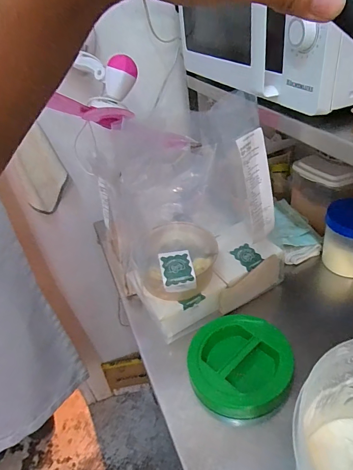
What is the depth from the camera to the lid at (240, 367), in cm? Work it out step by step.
Edges: (186, 365), (294, 365)
Actual span across the line of sight ≈ 16.8 cm
Span in pixels = 294 − 186 = 108 px
Focal length ≈ 330 px
Depth = focal length × actual span / span in pixels = 330 × 16.8 / 108 = 51.3 cm
